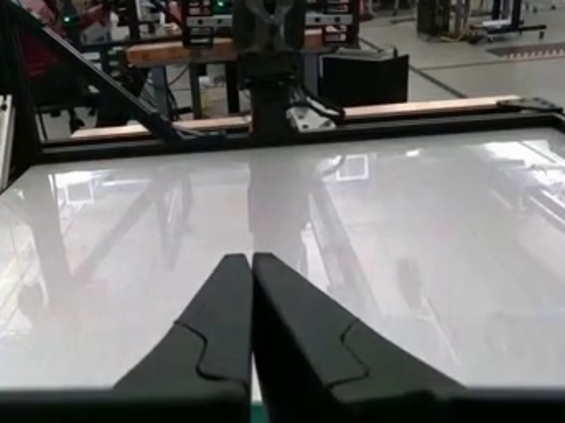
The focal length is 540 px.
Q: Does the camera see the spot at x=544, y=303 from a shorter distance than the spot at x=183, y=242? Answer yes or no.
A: yes
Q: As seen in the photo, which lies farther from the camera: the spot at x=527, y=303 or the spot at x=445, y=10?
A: The spot at x=445, y=10 lies farther out.
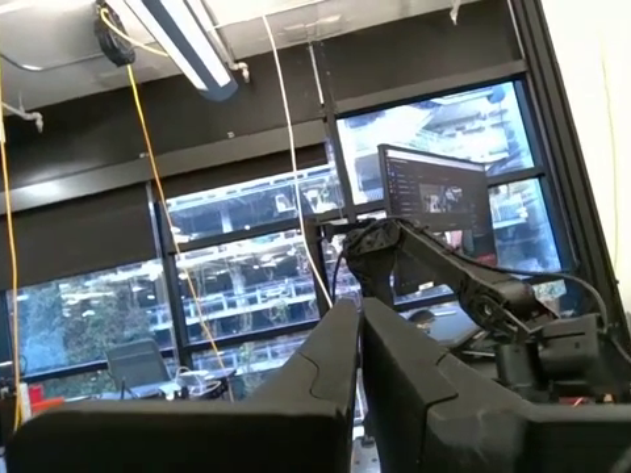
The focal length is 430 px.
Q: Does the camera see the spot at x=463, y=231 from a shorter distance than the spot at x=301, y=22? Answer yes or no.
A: yes
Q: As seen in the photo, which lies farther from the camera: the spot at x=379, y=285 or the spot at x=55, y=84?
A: The spot at x=55, y=84 lies farther out.
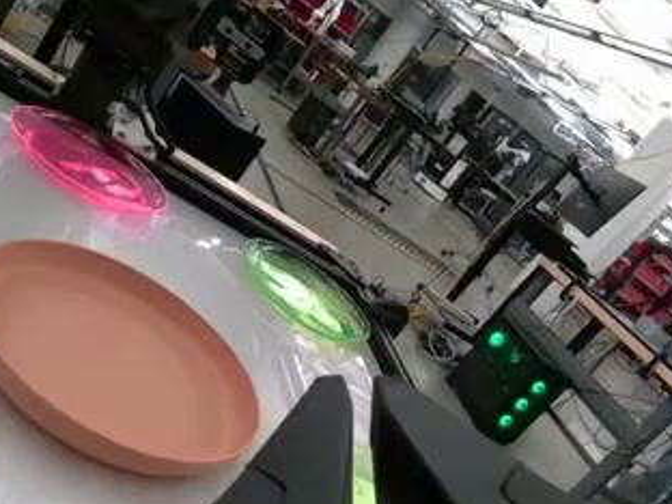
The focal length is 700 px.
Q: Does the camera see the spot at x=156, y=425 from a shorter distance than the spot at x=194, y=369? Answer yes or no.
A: yes
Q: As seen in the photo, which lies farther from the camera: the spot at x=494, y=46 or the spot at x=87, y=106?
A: The spot at x=494, y=46 lies farther out.
